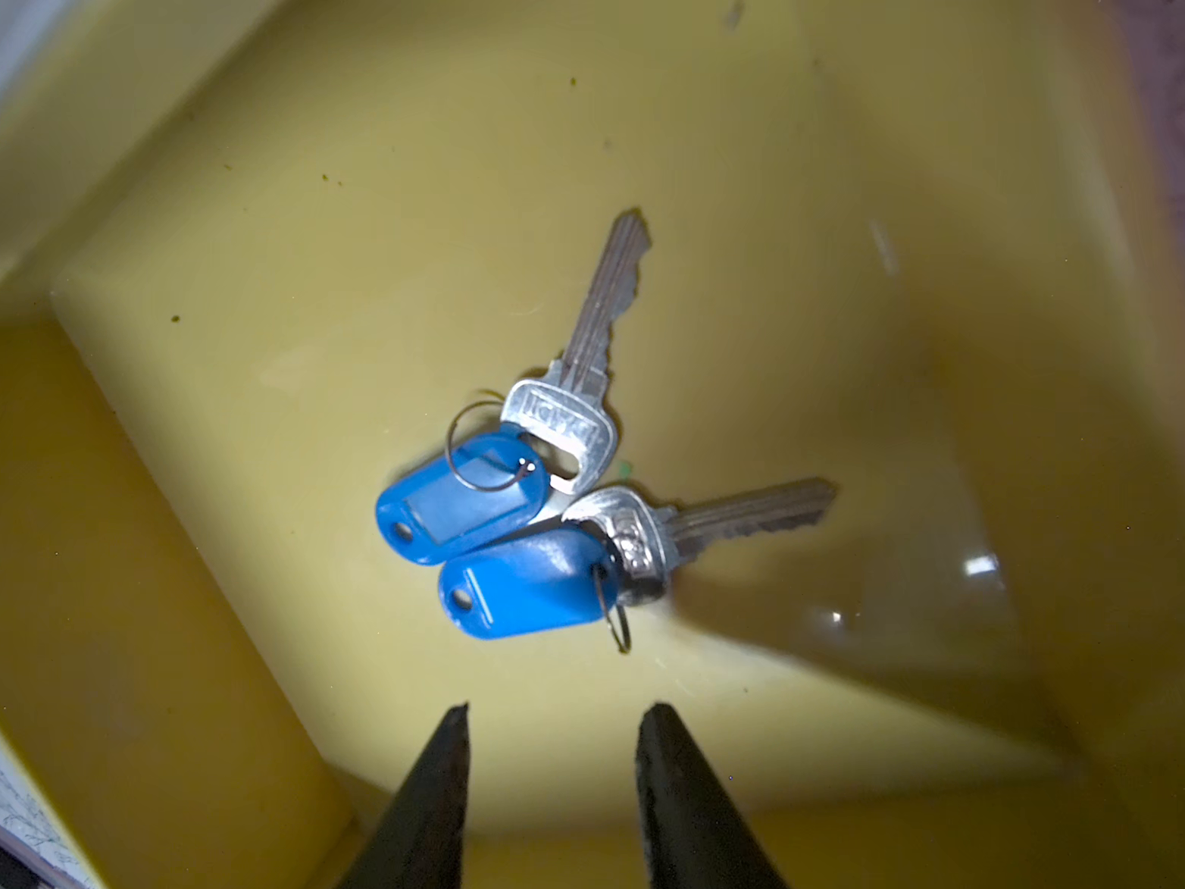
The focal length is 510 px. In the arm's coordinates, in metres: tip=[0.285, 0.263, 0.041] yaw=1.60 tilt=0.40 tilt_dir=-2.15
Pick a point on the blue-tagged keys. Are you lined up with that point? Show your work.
Blue-tagged keys: at (533, 580)
Spot straight below the gripper: (601, 646)
Offset right in the picture: about -0.016 m
Offset up in the picture: about 0.016 m
Picture right, in the arm's axes = (cos(yaw), sin(yaw)) = (cos(1.60), sin(1.60)) = (-0.029, 1.000)
Picture up, in the arm's axes = (-sin(yaw), cos(yaw)) = (-1.000, -0.029)
Move = offset right * picture right + offset up * picture up = -0.016 * (-0.029, 1.000) + 0.016 * (-1.000, -0.029) = (-0.016, -0.016) m
New position = tip + move = (0.285, 0.263) + (-0.016, -0.016) = (0.269, 0.247) m
Distance to move = sqrt((-0.016)^2 + (-0.016)^2) = 0.023 m
Lined up (within 0.02 m)? 0.023 >= 0.02, so no
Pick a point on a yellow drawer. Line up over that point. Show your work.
Yellow drawer: at (160, 549)
Spot straight below the gripper: (601, 646)
Offset right in the picture: about -0.129 m
Offset up in the picture: about 0.009 m
Picture right, in the arm's axes = (cos(yaw), sin(yaw)) = (cos(1.60), sin(1.60)) = (-0.029, 1.000)
Picture up, in the arm's axes = (-sin(yaw), cos(yaw)) = (-1.000, -0.029)
Move = offset right * picture right + offset up * picture up = -0.129 * (-0.029, 1.000) + 0.009 * (-1.000, -0.029) = (-0.005, -0.129) m
New position = tip + move = (0.285, 0.263) + (-0.005, -0.129) = (0.280, 0.134) m
Distance to move = sqrt((-0.005)^2 + (-0.129)^2) = 0.129 m
Lined up before moving (within 0.02 m)? 0.129 >= 0.02, so no
